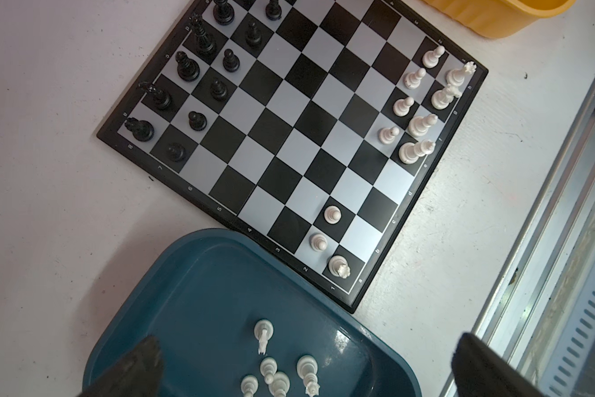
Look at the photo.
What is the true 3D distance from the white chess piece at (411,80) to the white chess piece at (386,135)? ~2.4 inches.
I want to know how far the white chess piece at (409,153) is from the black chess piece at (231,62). ~7.4 inches.
